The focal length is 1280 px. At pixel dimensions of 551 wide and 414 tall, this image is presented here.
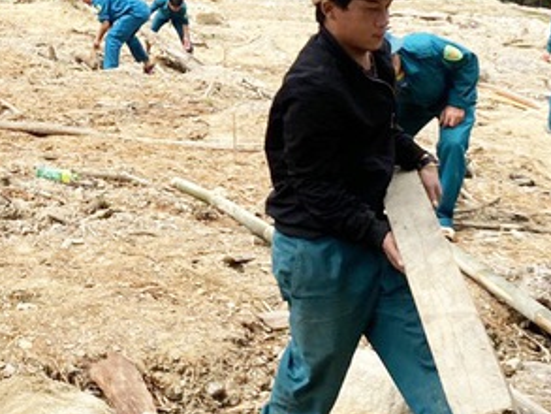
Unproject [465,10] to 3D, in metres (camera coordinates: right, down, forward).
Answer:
(3.55, -3.68, 23.91)

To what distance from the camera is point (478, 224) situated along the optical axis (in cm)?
769

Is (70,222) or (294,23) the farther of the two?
(294,23)

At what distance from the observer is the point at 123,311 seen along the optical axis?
5113 millimetres

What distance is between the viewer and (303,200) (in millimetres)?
3368

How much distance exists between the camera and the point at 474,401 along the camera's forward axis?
3.20 meters

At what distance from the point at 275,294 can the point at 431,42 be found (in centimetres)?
137

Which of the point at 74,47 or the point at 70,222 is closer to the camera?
the point at 70,222

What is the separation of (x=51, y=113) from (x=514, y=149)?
142 inches

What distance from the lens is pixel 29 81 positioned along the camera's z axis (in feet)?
34.4

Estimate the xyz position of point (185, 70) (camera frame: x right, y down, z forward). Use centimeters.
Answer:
(-92, -140, 1299)

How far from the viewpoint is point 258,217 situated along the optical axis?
22.2 ft

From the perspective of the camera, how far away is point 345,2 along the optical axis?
3.21m

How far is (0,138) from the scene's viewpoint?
8.23 meters

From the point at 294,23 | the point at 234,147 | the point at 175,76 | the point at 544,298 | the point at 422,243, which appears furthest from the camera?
the point at 294,23

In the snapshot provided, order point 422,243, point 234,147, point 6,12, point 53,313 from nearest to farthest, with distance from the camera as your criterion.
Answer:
point 422,243 → point 53,313 → point 234,147 → point 6,12

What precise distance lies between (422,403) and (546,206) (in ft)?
17.4

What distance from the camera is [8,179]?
22.5ft

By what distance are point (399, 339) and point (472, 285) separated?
2646mm

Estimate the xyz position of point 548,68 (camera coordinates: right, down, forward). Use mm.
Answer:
(3526, -1796, 16665)

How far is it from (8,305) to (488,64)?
12.2 meters

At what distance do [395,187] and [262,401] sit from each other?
1545mm

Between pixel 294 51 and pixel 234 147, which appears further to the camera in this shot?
pixel 294 51
